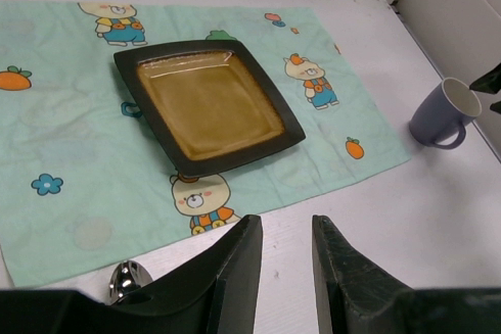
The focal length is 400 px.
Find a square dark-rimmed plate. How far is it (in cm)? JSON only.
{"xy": [217, 113], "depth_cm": 52.9}
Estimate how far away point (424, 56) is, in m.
0.874
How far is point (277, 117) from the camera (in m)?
0.559
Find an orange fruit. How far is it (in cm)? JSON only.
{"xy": [12, 80], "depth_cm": 43.5}
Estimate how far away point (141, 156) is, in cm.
45.6
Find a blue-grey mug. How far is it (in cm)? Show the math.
Location: (451, 106)
Edge pixels: (428, 145), (465, 84)
Apparent size = √((465 - 428)² + (145 - 84)²) = 71 px
Physical size ≈ 11.6 cm
Depth = focal length × physical size / apparent size = 400 × 11.6 / 71 = 65.4 cm
